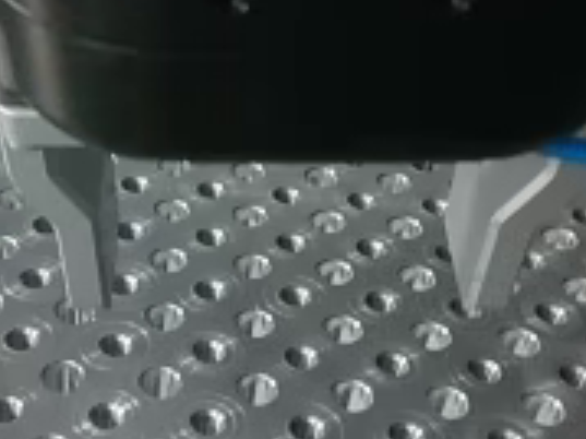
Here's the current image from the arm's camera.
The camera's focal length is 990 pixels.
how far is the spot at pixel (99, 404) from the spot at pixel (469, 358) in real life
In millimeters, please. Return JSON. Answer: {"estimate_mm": 82}
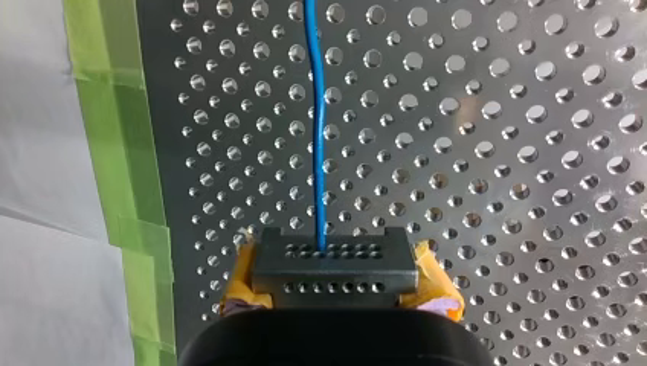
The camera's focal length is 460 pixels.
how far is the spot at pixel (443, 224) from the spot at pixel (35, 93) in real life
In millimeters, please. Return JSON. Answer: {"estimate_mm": 271}
